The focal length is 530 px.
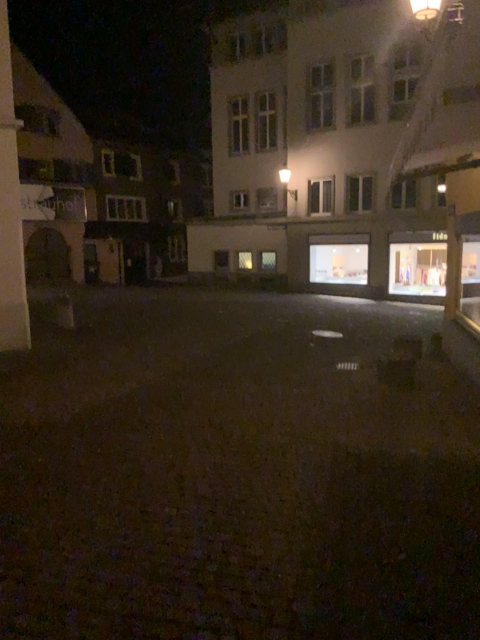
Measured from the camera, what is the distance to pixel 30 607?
2.34 meters

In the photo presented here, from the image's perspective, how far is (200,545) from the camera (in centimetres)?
296

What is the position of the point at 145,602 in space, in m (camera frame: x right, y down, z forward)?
(-0.43, 1.32, 2.43)

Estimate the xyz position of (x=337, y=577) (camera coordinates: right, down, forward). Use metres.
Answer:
(0.50, 1.35, 2.73)

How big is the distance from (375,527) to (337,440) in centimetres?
148

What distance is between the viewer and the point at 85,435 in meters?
4.64

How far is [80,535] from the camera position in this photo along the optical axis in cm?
297

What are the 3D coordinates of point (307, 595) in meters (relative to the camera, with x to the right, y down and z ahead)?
(0.33, 1.36, 2.57)

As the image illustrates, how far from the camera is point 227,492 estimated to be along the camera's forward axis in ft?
12.1

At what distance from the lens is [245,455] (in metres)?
4.37

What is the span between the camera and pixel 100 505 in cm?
336

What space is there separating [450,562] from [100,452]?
2656 mm

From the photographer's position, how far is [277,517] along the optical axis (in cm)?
336

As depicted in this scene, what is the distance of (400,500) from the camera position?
368 cm
